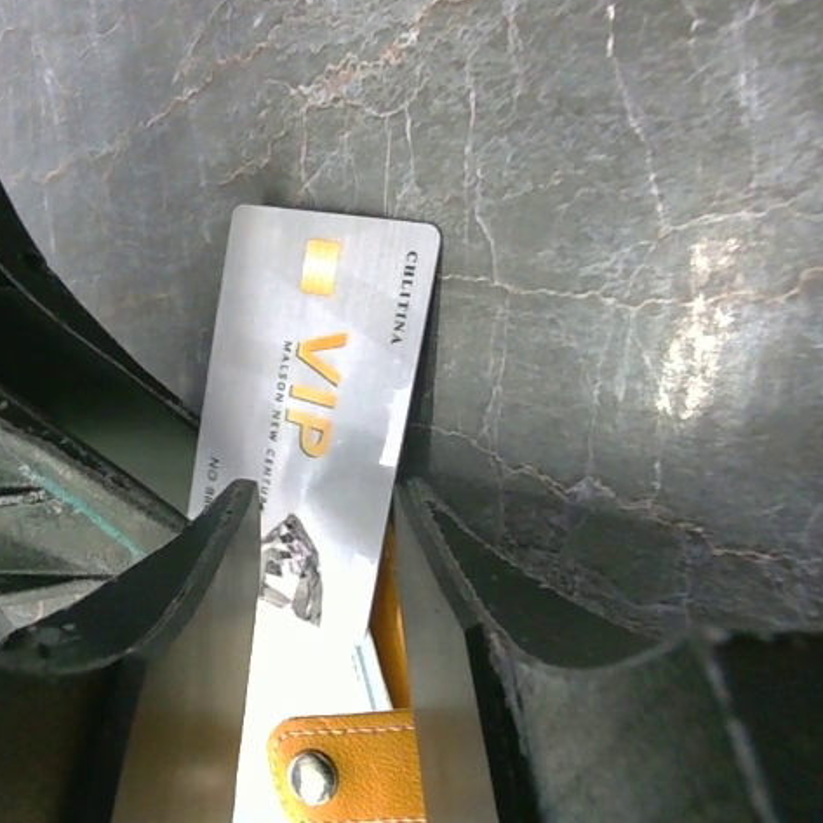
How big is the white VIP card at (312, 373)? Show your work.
Physical size ≈ 8.7 cm
Opposite edges: (274, 604), (339, 214)
Apparent size = sqrt((339 - 274)^2 + (604 - 214)^2) = 395 px
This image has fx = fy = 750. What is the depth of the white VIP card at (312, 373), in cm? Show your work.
Depth = focal length * physical size / apparent size = 750 * 8.7 / 395 = 16.5 cm
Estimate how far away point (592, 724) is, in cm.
4.5
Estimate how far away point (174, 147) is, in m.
0.200
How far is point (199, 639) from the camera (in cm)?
7.8
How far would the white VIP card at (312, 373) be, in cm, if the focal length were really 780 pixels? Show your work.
Depth = focal length * physical size / apparent size = 780 * 8.7 / 395 = 17.2 cm
